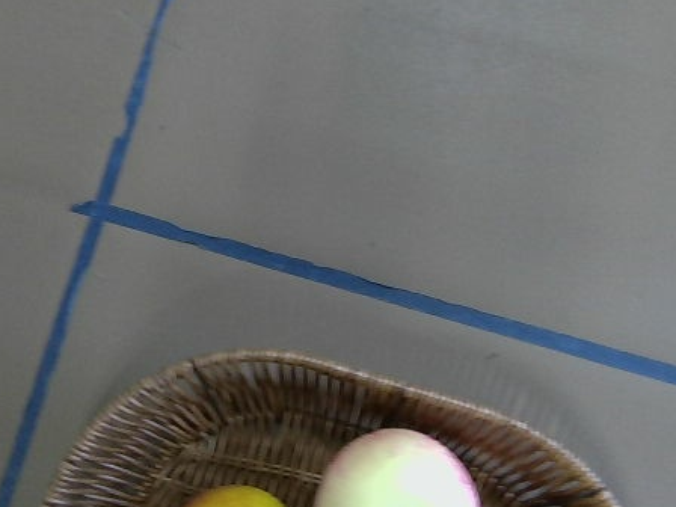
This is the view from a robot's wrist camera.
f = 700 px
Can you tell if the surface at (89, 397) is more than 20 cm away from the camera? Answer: yes
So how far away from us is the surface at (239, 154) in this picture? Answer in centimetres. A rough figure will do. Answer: 41 cm
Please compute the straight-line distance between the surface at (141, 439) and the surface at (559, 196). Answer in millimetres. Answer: 264 mm
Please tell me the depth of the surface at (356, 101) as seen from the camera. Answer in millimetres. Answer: 406 mm
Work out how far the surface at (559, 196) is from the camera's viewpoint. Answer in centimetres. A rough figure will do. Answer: 40 cm
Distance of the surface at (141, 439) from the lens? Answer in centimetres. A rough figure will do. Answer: 36 cm
